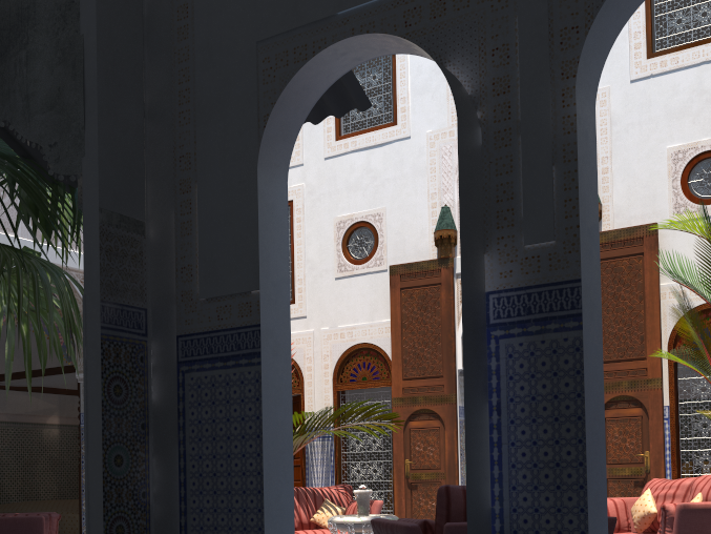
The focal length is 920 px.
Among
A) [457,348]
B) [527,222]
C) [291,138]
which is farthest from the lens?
[457,348]

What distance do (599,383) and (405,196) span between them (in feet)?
19.7

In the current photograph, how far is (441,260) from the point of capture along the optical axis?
7.81 m

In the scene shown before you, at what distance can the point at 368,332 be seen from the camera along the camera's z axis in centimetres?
815

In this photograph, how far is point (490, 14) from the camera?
2.65 meters

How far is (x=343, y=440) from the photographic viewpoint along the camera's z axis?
8113 mm

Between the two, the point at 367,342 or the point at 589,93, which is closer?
the point at 589,93

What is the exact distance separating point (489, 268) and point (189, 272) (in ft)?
3.55

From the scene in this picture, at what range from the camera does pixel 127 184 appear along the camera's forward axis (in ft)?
10.5

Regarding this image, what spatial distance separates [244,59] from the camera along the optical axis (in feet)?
10.2

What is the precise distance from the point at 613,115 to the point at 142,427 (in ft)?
17.4

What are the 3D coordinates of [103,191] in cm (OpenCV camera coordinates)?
(-82, -24, 310)

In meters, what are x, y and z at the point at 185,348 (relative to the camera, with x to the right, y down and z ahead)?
(-0.56, 0.27, 3.05)

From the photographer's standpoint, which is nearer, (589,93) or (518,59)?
(589,93)

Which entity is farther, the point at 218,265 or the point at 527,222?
the point at 218,265

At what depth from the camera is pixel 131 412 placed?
119 inches

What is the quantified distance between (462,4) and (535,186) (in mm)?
574

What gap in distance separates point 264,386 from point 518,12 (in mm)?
1216

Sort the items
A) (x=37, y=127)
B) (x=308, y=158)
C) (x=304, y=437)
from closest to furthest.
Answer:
(x=37, y=127)
(x=304, y=437)
(x=308, y=158)

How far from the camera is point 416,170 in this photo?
8.20 meters

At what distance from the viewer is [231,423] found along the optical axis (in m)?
2.89

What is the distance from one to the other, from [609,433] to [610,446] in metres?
0.09

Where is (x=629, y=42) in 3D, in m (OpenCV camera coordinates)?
(2.05, -1.63, 7.37)
